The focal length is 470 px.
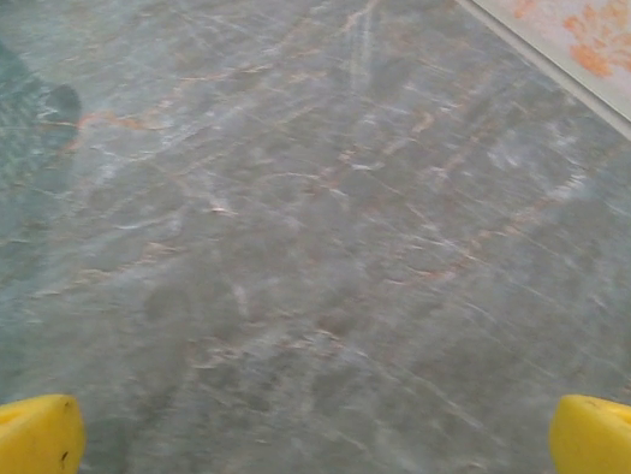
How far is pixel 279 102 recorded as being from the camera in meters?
0.213

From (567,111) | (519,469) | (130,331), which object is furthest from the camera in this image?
(567,111)

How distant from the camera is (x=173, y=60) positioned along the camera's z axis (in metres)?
0.234

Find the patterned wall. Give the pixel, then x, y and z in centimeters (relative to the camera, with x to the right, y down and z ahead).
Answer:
[599,29], at (17.5, -12.8, 28.8)

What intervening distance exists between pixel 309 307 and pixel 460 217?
67 mm

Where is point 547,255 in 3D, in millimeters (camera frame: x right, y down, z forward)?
(81, 7, 162)

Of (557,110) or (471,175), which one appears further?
(557,110)

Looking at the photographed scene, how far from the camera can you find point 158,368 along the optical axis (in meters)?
0.140

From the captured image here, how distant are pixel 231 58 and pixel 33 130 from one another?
0.097 meters

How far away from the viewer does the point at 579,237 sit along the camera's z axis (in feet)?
0.548

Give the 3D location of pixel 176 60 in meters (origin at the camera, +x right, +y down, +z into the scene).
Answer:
(-0.069, -0.088, 0.234)

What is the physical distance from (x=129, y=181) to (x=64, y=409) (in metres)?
0.115

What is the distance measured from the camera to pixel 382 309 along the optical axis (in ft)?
0.495

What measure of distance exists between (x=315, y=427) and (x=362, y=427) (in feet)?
0.043

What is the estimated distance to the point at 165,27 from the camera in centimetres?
25.2

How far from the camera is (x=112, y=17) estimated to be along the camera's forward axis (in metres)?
0.258

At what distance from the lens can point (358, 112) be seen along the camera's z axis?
8.20 inches

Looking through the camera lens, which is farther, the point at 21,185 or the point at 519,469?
the point at 21,185
